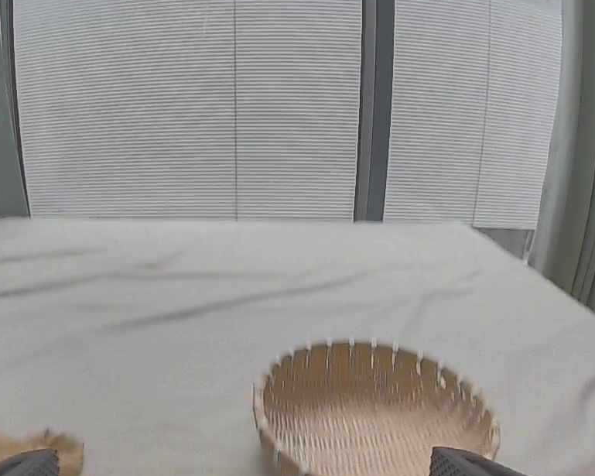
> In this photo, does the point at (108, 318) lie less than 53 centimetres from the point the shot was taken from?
Nope
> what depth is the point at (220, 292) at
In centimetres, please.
83.2 centimetres
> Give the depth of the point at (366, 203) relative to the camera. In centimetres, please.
146.0 centimetres
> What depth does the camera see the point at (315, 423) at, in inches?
19.1 inches
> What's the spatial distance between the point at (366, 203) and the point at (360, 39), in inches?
23.8 inches
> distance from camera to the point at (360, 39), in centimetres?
139.9 centimetres
